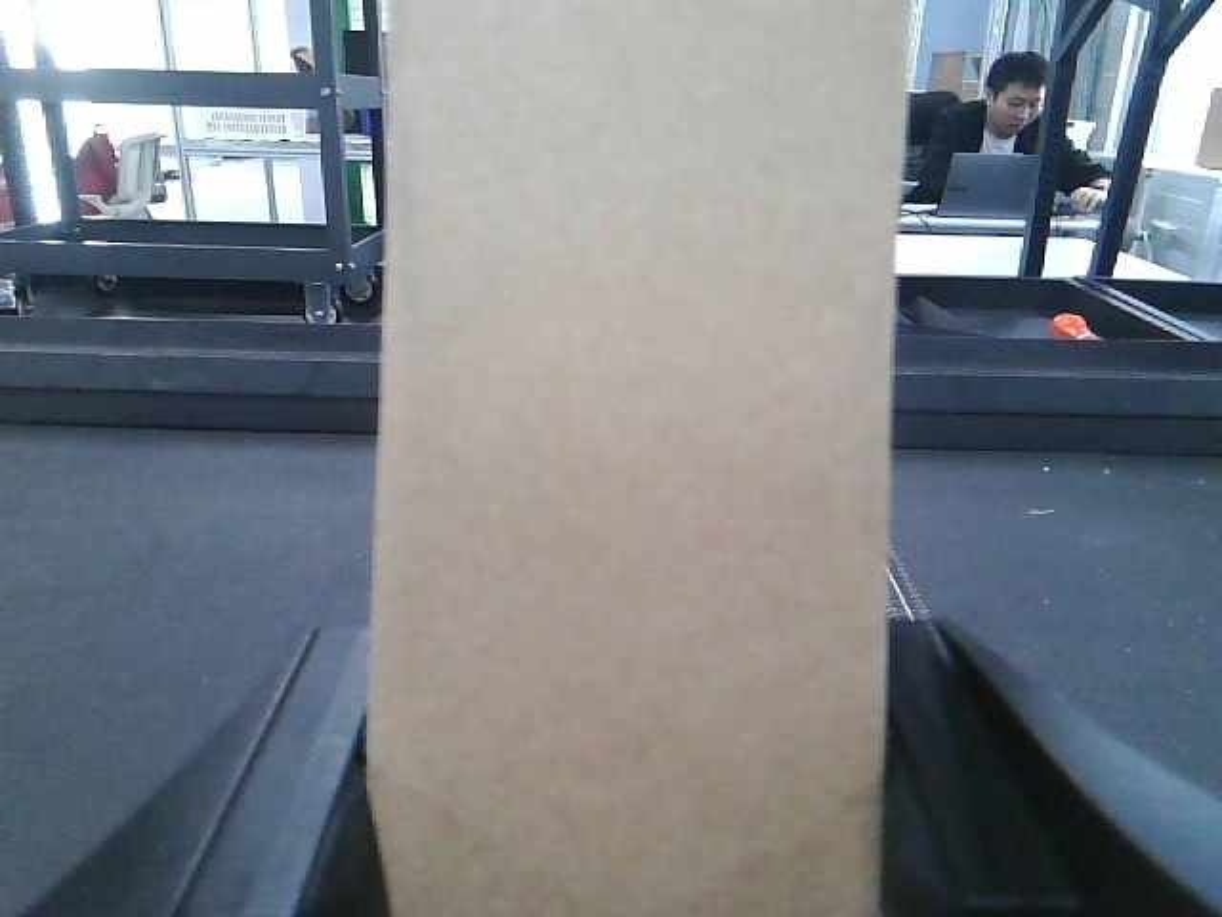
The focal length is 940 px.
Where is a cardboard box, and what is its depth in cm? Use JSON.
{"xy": [640, 344], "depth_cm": 9.1}
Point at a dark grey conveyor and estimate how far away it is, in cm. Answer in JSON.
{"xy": [153, 574], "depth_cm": 70.6}
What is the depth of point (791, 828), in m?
0.092
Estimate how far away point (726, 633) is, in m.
0.091
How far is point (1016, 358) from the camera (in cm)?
108.5
